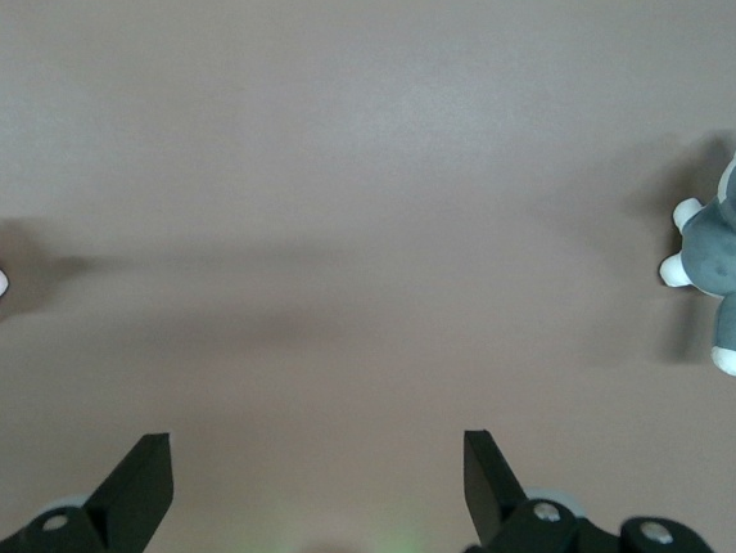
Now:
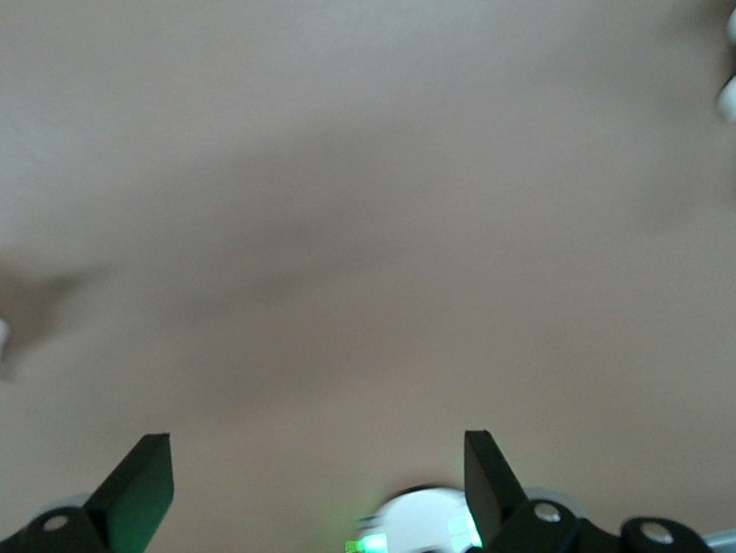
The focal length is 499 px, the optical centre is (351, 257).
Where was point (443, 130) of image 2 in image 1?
[441, 230]
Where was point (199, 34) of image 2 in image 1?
[272, 100]
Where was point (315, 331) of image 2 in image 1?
[284, 372]
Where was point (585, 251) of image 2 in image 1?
[533, 365]
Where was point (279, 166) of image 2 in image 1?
[300, 220]
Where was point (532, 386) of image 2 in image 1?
[462, 481]
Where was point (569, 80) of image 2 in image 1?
[548, 220]
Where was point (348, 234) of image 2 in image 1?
[339, 294]
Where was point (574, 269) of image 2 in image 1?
[521, 379]
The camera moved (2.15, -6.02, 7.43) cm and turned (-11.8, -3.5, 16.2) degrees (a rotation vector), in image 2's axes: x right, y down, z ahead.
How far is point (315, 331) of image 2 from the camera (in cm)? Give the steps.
Same point in image 1: (284, 372)
Lens distortion: small
With the camera's turn undone = (284, 372) rotated by (11.8, 3.5, -16.2) degrees = (335, 278)
Parallax in y = 278 − 331 = -53 px
Pixels from centre = 278 − 257 = 21 px
Depth = (focal length × move down − pixels from centre × move ahead) ÷ parallax = (499 × (-6.02) − 21 × 7.43) ÷ (-53) = (-3003.98 − 156.03) ÷ (-53) = -3160.01 ÷ (-53) = 59.6 cm
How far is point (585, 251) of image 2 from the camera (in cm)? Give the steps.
Same point in image 1: (533, 365)
Lens distortion: small
With the camera's turn undone = (533, 365) rotated by (11.8, 3.5, -16.2) degrees = (574, 204)
Parallax in y = 204 − 251 = -47 px
Pixels from centre = 204 − 257 = -53 px
Depth = (focal length × move down − pixels from centre × move ahead) ÷ parallax = (499 × (-6.02) − (-53) × 7.43) ÷ (-47) = (-3003.98 − (-393.79)) ÷ (-47) = -2610.19 ÷ (-47) = 55.5 cm
